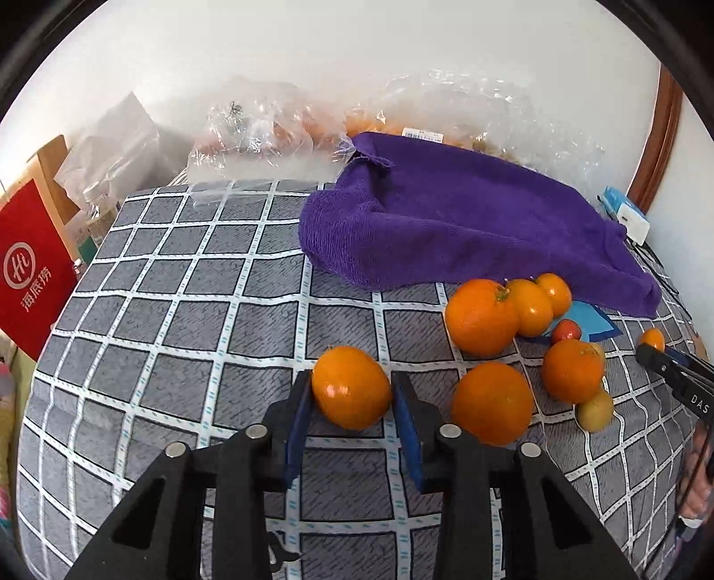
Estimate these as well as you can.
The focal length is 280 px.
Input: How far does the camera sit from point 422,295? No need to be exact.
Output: 6 inches
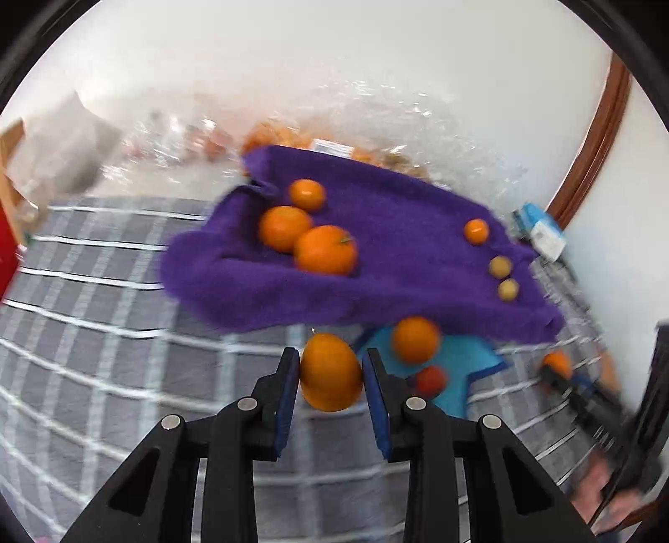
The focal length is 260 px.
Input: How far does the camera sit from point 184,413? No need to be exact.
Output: 4 inches
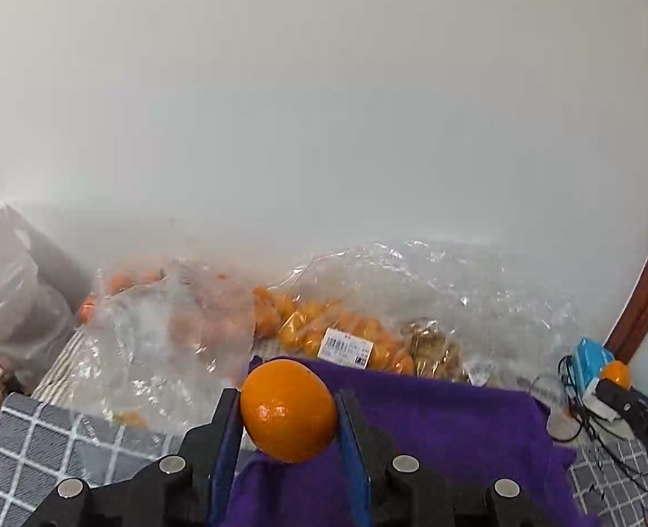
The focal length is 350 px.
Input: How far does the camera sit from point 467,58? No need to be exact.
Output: 14 inches
